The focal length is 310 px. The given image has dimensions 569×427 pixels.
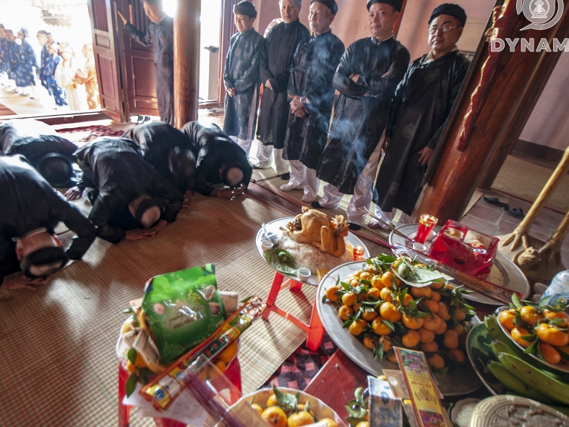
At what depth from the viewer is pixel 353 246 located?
2.40 metres

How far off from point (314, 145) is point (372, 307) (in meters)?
2.68

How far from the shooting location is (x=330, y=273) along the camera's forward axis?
5.78 ft

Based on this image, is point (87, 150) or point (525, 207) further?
point (525, 207)

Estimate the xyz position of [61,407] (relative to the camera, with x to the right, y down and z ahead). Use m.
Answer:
(-1.16, 1.01, 1.53)

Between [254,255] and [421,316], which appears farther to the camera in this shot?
[254,255]

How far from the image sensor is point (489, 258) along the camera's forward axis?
1.92m

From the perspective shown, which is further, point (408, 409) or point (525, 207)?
point (525, 207)

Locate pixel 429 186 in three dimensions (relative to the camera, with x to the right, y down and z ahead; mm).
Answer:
(1368, -261, 3079)

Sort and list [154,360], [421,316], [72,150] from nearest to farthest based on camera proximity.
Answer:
[154,360], [421,316], [72,150]

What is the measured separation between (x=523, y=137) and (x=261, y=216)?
629 cm

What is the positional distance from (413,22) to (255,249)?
22.2ft

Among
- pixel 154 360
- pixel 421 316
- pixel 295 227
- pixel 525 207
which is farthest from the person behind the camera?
pixel 525 207

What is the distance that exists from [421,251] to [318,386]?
1.13 m

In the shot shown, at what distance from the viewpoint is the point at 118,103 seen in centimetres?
557

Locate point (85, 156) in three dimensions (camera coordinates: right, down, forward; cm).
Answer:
(-199, -57, 293)

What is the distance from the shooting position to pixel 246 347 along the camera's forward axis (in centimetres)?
203

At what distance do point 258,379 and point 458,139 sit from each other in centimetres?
244

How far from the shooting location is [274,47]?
384 centimetres

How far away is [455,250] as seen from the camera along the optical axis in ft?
6.34

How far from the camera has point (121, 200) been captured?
2.65m

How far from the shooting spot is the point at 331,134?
3.55m

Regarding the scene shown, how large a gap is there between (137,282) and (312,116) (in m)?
2.63
